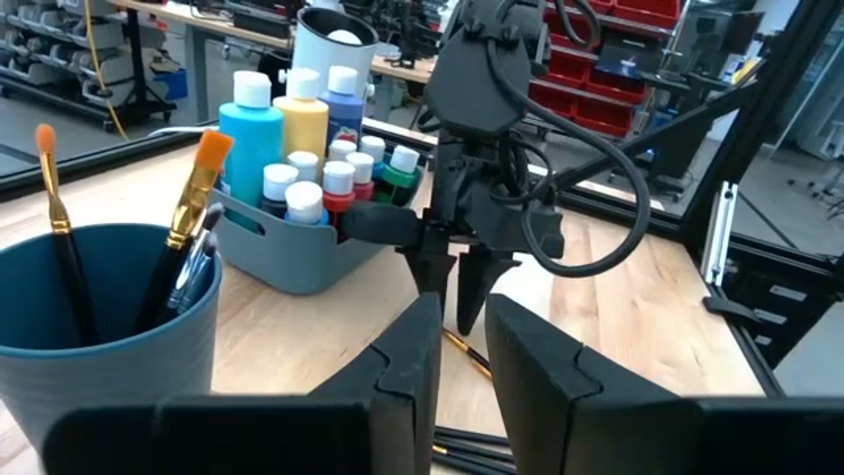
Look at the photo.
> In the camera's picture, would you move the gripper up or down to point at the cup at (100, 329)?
Down, in the camera frame.
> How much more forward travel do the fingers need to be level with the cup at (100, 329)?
8.1 cm.
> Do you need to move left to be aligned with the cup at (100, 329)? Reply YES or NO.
YES
